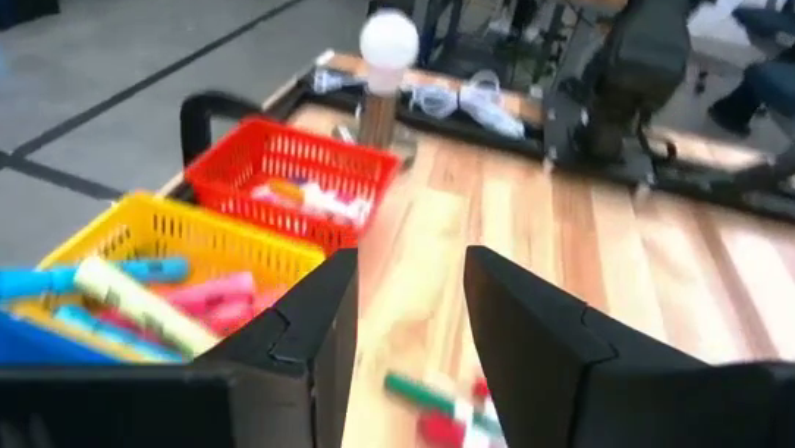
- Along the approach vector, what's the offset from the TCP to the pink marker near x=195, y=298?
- 6.4 inches
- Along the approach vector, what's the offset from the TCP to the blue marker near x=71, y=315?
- 5.0 inches
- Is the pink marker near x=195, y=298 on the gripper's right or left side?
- left
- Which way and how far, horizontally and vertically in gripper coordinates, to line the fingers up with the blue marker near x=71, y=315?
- 7.1 inches left / 4.0 inches down
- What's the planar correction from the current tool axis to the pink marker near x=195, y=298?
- 4.9 inches left / 4.5 inches down
